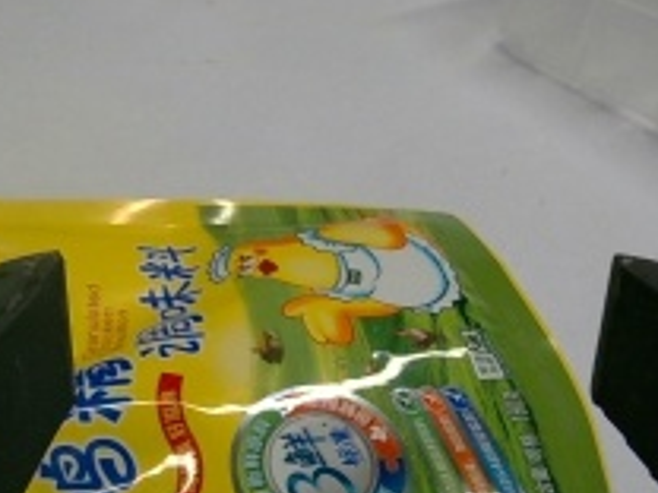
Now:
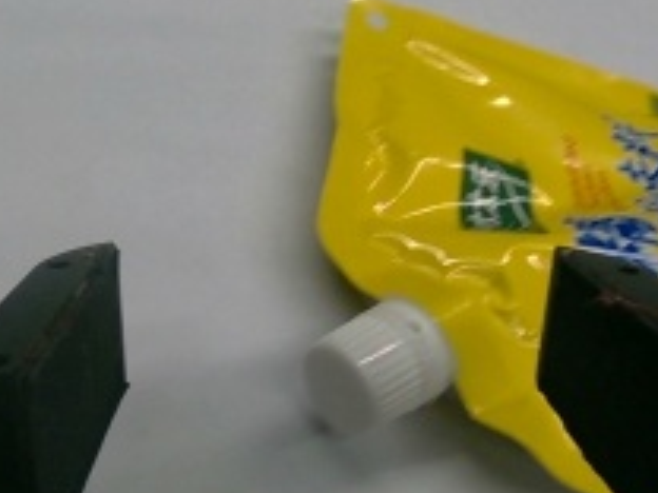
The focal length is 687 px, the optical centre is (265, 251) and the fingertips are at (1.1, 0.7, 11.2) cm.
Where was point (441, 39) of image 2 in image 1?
out of view
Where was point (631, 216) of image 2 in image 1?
[114, 357]
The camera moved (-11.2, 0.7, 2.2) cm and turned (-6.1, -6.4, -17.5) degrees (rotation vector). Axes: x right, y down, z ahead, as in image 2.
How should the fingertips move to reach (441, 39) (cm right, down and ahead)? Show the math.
Match in image 1: out of view, so can't triangulate
Depth ≈ 20.8 cm
Right of the camera = (x − centre x) × depth ÷ focal length = (441 − 265) × 20.8 ÷ 687 = 5.3 cm
Down from the camera = (y − centre y) × depth ÷ focal length = (39 − 251) × 20.8 ÷ 687 = -6.4 cm
From the fingertips = (right, down, depth) − fingertips = (5.3, -6.4, 20.8) − (1.1, 0.7, 11.2) = (4.2, -7.1, 9.6) cm
Between the fingers? no
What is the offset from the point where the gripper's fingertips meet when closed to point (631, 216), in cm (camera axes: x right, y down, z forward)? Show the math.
Match in image 1: (114, 357)
Lens distortion: small
Without the rotation = (114, 357) rotated by (6.1, 6.4, 17.5) degrees = (179, 245)
Shift in x = 179 − 631 = -452 px
Pixels from centre = 179 − 265 = -86 px
Depth = (focal length × move right − pixels from centre × move ahead) ÷ shift = (687 × (-11.2) − (-86) × 2.2) ÷ (-452) = (-7694.4 − (-189.2)) ÷ (-452) = -7505.2 ÷ (-452) = 16.6 cm
Right of the camera = (x − centre x) × depth ÷ focal length = (631 − 265) × 16.6 ÷ 687 = 8.8 cm
Down from the camera = (y − centre y) × depth ÷ focal length = (216 − 251) × 16.6 ÷ 687 = -0.8 cm
From the fingertips = (right, down, depth) − fingertips = (8.8, -0.8, 16.6) − (1.1, 0.7, 11.2) = (7.7, -1.5, 5.4) cm
Between the fingers? no
